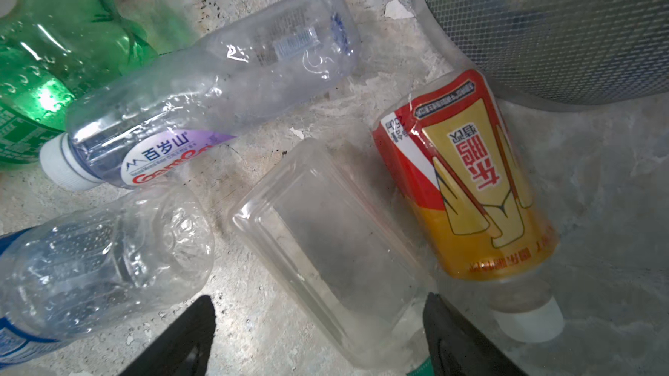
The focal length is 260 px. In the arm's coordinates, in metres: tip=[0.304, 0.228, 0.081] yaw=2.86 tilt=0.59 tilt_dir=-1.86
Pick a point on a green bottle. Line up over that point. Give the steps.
Green bottle: at (26, 63)
Spot straight below the gripper: (313, 290)
Gap right in the picture ≈ -0.145 m
Gap up in the picture ≈ 0.103 m
Picture right, in the arm's axes = (cos(yaw), sin(yaw)) = (cos(2.86), sin(2.86)) = (-0.961, 0.278)
Picture up, in the arm's axes = (-sin(yaw), cos(yaw)) = (-0.278, -0.961)
Move = gap right × picture right + gap up × picture up = -0.145 × (-0.961, 0.278) + 0.103 × (-0.278, -0.961) = (0.111, -0.139) m
Goal = tip + move = (0.304, 0.228) + (0.111, -0.139) = (0.415, 0.089) m
Length of the move = √(0.111² + (-0.139)²) = 0.178 m
Already lined up (within 0.02 m)? 0.178 ≥ 0.02, so no
